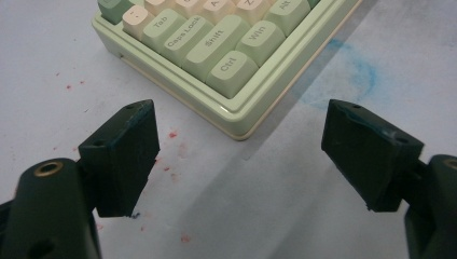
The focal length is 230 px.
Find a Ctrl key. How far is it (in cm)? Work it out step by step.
Location: (232, 68)
Edges: (217, 89), (246, 56)
Span in the image = sqrt((246 - 217)^2 + (89 - 56)^2) = 44 px
Actual span: about 2.2 cm
Depth = focal length * actual span / span in the image = 230 * 2.2 / 44 = 11.5 cm
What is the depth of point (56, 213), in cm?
5.4
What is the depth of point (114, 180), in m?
0.073
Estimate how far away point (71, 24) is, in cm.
22.6
